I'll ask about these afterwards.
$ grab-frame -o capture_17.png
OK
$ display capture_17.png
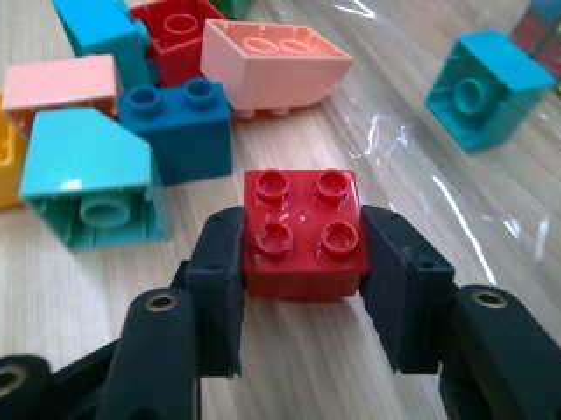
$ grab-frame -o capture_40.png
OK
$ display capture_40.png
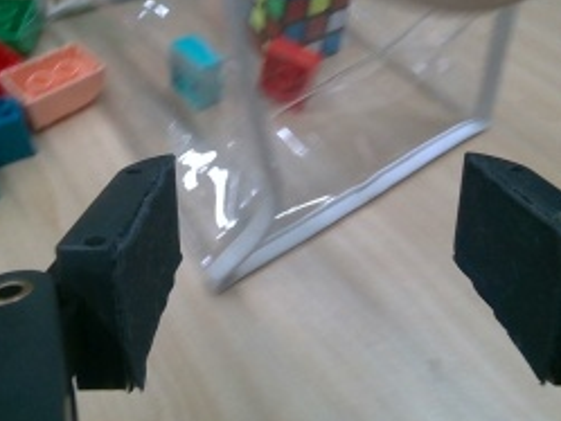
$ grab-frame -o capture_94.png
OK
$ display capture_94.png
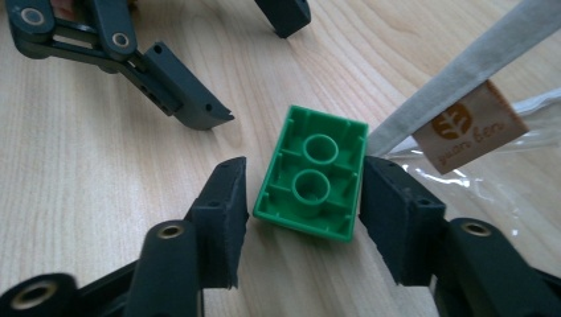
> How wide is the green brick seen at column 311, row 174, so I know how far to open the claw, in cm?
2.8
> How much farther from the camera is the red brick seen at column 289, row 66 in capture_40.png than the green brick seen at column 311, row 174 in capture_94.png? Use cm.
20.1
